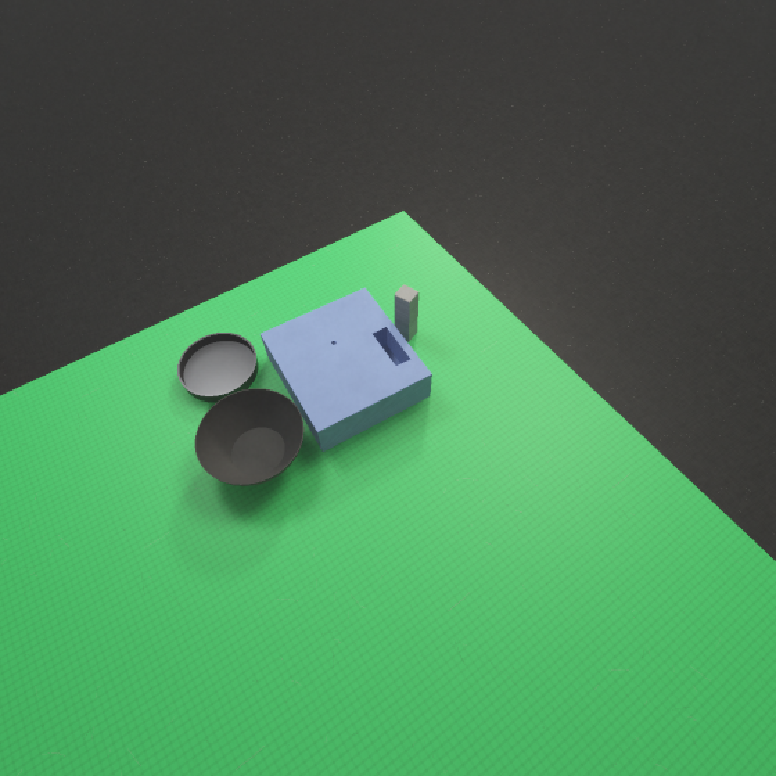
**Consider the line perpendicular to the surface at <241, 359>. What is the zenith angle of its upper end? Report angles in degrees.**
~0 degrees

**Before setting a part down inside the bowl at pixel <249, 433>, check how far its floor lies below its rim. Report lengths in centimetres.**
~5 cm

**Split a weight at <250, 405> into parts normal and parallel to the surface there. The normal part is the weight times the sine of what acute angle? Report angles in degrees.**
~33 degrees

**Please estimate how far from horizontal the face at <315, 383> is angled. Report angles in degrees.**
~0 degrees

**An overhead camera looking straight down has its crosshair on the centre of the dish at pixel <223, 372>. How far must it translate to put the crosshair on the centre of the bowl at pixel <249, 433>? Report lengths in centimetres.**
~17 cm

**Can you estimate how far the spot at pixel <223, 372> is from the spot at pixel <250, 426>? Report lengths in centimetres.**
~11 cm

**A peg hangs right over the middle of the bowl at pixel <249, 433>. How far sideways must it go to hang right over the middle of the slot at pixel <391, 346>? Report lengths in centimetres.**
~24 cm

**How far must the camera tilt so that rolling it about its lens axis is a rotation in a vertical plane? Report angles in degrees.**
~57 degrees

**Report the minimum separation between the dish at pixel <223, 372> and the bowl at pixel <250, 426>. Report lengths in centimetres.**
~4 cm

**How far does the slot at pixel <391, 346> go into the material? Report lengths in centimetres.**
~5 cm

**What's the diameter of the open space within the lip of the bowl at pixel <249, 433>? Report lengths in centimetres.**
~15 cm

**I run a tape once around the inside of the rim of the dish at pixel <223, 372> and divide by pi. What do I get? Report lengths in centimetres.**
~12 cm

